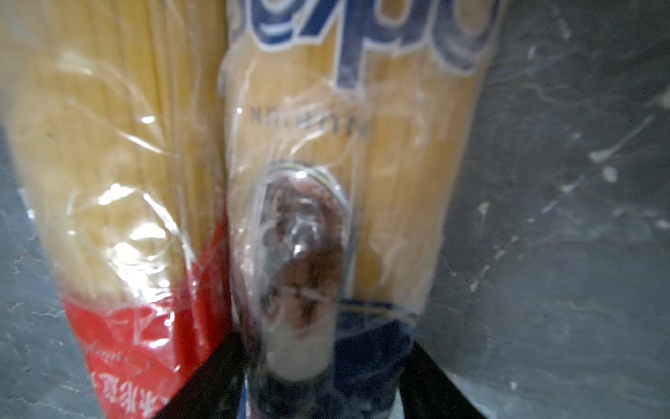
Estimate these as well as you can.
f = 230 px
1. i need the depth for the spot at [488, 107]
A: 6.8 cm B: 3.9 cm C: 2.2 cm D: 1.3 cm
A
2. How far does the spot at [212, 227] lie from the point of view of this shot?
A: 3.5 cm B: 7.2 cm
B
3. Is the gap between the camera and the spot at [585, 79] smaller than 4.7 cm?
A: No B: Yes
A
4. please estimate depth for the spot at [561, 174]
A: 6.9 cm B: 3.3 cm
A
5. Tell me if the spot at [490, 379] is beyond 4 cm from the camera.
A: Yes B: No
A
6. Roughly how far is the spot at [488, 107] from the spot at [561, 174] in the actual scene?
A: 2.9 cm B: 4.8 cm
A
